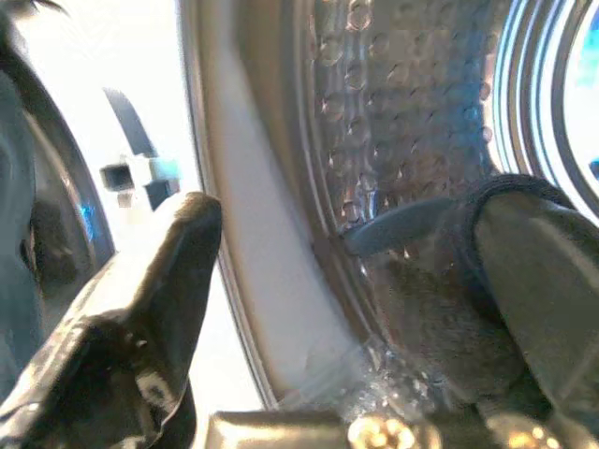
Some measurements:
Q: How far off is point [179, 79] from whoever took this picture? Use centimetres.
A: 21.1cm.
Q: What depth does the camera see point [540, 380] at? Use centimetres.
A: 7.4cm.
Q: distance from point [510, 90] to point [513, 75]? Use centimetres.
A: 1.8cm.
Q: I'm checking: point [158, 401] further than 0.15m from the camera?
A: No.
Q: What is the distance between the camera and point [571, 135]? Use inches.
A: 19.1in.
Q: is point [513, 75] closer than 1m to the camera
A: Yes.
